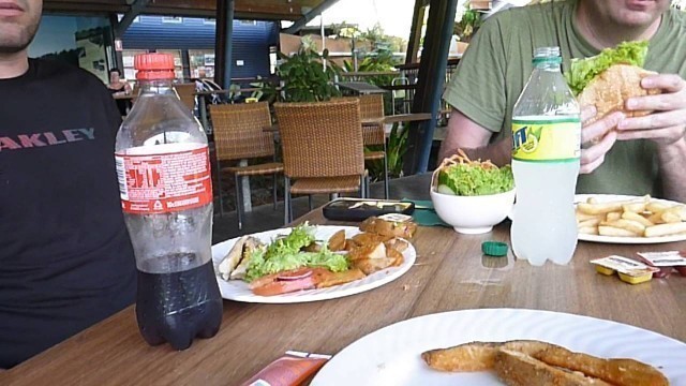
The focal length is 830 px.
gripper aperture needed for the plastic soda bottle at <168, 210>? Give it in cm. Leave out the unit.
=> 7.0
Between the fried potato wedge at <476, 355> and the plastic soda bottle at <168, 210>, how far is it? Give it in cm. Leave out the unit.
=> 25.6
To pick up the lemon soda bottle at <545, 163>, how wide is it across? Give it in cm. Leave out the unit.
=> 6.4
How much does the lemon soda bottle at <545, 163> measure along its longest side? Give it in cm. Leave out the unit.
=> 21.6
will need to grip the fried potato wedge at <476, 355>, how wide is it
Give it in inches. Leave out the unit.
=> 0.8
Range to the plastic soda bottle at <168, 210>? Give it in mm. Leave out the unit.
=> 639
